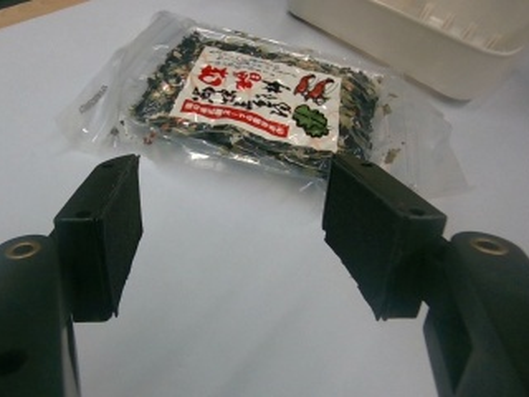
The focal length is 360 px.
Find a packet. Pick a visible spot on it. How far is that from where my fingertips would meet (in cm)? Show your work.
Where the fingertips would meet: at (227, 183), depth ≈ 10.8 cm
Packet: at (212, 90), depth ≈ 27.0 cm
Ahead = object depth − fingertip depth = 27.0 − 10.8 = 16.2 cm
Right of the fingertips ≈ -0.4 cm
Down from the fingertips ≈ -7.7 cm
Total distance = √(ahead² + right² + down²) = √(16.2² + (-0.4)² + (-7.7)²) = 17.9 cm
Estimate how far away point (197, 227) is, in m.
0.215
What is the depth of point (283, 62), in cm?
30.9
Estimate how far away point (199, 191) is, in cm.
23.2
